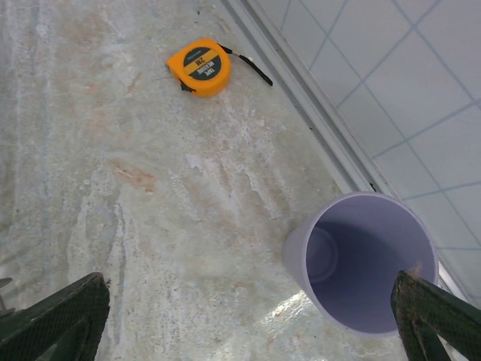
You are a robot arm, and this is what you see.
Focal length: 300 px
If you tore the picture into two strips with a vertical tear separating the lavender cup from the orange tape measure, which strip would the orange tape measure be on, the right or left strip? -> left
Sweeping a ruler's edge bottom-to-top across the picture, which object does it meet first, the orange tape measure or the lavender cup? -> the lavender cup
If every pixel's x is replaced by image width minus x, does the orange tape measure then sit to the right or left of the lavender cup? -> right
